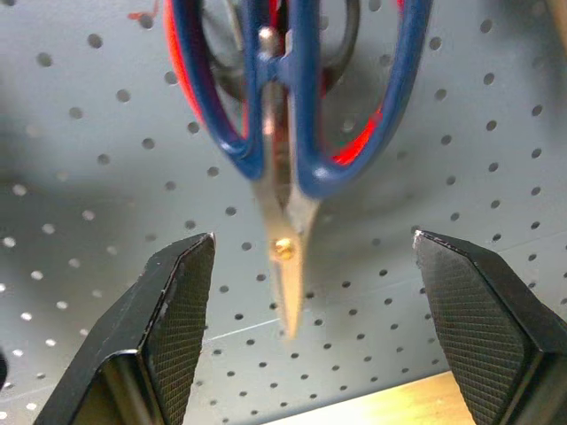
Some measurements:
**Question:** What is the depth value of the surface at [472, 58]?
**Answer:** ~17.4 cm

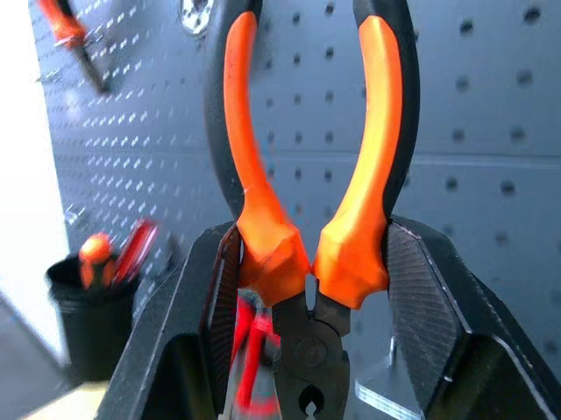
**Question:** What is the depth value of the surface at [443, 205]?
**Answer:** ~19.1 cm

